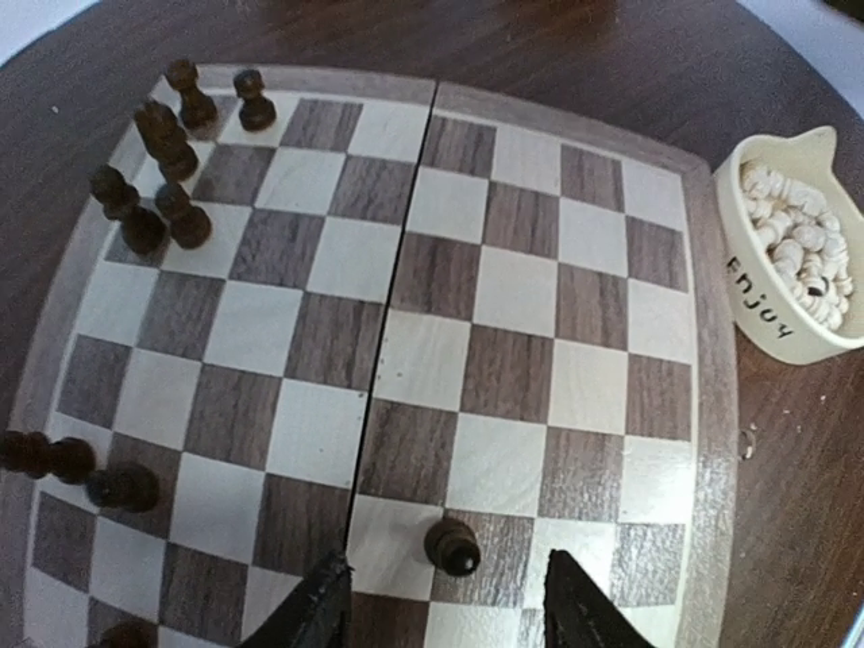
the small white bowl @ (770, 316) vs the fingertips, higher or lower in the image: higher
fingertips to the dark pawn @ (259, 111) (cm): 18.0
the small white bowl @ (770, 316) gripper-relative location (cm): right 15.1, then up 2.3, then forward 10.3
